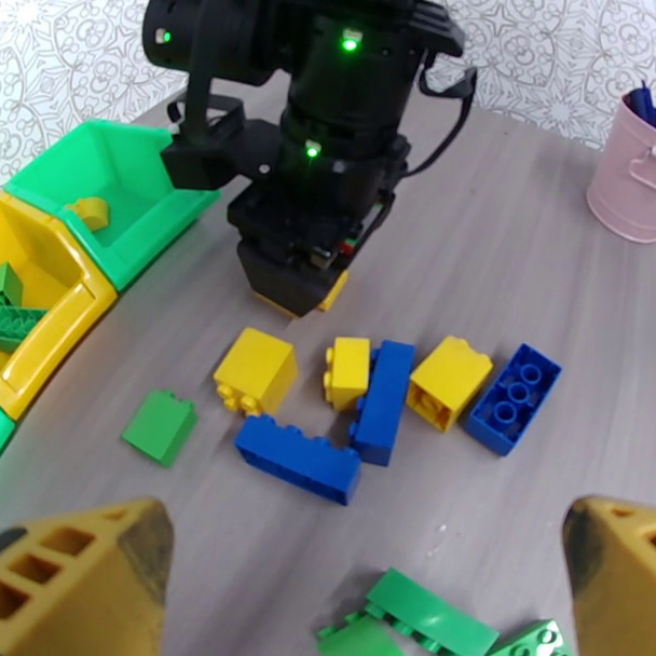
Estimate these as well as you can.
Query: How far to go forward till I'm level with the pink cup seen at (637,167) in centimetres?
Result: 27.2 cm
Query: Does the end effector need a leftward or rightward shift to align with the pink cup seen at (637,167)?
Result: right
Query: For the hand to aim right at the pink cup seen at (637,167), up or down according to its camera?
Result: up
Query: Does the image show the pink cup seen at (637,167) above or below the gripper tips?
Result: above
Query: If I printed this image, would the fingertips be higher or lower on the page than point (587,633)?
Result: higher
